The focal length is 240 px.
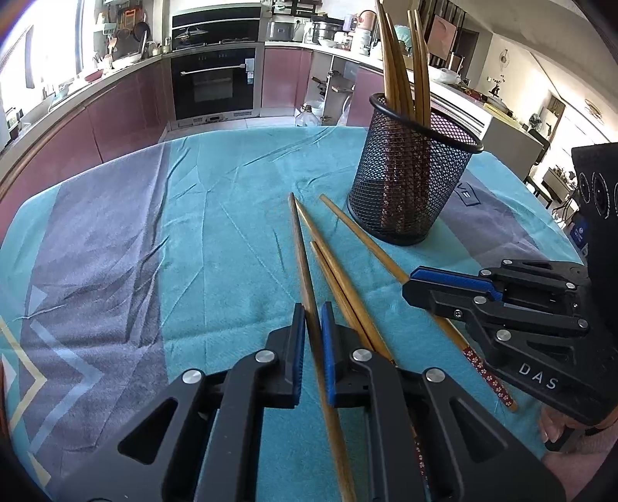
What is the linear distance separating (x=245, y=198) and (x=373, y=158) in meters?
0.10

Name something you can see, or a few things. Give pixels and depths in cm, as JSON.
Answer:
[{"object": "darker chopstick", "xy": [299, 247], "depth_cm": 15.6}]

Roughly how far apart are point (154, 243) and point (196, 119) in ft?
7.35

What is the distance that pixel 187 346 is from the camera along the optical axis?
10.8 centimetres

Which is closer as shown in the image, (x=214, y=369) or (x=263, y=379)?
(x=263, y=379)

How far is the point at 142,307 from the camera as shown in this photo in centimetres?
11.5

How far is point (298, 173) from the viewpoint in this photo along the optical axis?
8.49 inches

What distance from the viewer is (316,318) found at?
0.396ft

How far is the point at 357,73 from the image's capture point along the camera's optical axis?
100.4 centimetres

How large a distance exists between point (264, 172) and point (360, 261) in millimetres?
122

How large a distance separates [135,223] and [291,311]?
0.14 m

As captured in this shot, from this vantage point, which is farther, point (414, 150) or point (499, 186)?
point (499, 186)

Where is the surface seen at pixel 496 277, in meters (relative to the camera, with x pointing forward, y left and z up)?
(0.112, -0.113, -0.017)

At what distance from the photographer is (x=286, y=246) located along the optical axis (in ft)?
0.53

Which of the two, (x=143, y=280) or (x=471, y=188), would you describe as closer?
(x=143, y=280)

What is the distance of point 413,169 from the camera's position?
131mm

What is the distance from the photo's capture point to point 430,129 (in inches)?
4.14

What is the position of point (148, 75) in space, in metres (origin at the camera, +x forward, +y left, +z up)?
(1.074, 1.191, 1.271)
